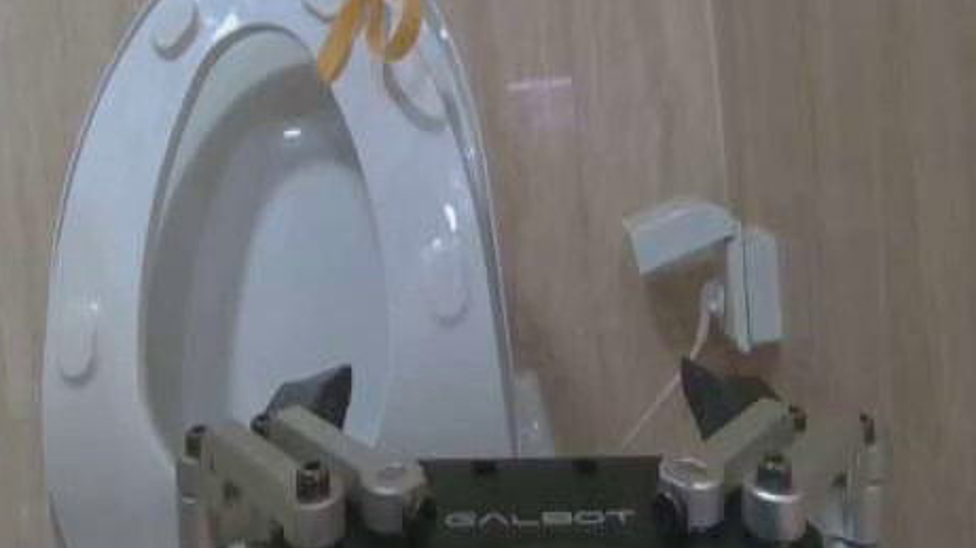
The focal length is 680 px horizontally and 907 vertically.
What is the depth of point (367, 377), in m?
0.611
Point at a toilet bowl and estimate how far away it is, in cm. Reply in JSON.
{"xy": [272, 227], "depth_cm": 63.8}
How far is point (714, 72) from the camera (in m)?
0.878
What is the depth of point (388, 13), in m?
0.573
